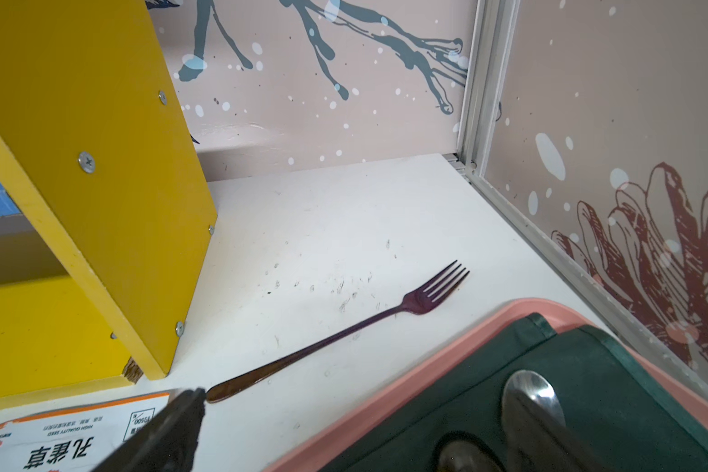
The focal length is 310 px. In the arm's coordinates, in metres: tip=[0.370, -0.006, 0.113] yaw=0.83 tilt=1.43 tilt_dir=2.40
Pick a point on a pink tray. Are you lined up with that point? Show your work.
Pink tray: at (315, 453)
Where the gripper would land if lowered straight down: below the picture
Error right in the picture ~ -0.022 m
Error up in the picture ~ 0.025 m
Picture right, in the arm's axes = (cos(yaw), sin(yaw)) = (cos(0.83), sin(0.83)) = (0.675, 0.738)
Picture up, in the arm's axes = (-sin(yaw), cos(yaw)) = (-0.738, 0.675)
Move = error right * picture right + error up * picture up = -0.022 * (0.675, 0.738) + 0.025 * (-0.738, 0.675) = (-0.033, 0.001) m
New position = tip + move = (0.370, -0.006) + (-0.033, 0.001) = (0.337, -0.005) m
Distance to move = sqrt((-0.033)**2 + 0.001**2) = 0.033 m
Lined up (within 0.02 m)? 0.033 >= 0.02, so no
